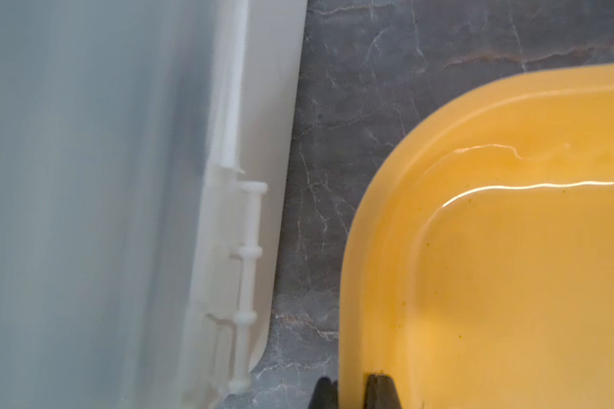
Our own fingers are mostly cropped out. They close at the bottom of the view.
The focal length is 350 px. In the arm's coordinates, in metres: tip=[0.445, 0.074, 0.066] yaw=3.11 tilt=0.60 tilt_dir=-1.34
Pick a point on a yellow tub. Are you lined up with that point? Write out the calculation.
Yellow tub: at (595, 273)
Going straight down, the gripper lands at: (370, 348)
Offset right in the picture ≈ 0.083 m
Offset up in the picture ≈ 0.029 m
Picture right, in the arm's axes = (cos(yaw), sin(yaw)) = (cos(3.11), sin(3.11)) = (-1.000, 0.032)
Picture up, in the arm's axes = (-sin(yaw), cos(yaw)) = (-0.032, -1.000)
Move = offset right · picture right + offset up · picture up = 0.083 · (-1.000, 0.032) + 0.029 · (-0.032, -1.000) = (-0.084, -0.026) m
New position = tip + move = (0.445, 0.074) + (-0.084, -0.026) = (0.361, 0.048) m
Distance to move = √((-0.084)² + (-0.026)²) = 0.088 m
Lined up (within 0.02 m)? 0.088 ≥ 0.02, so no
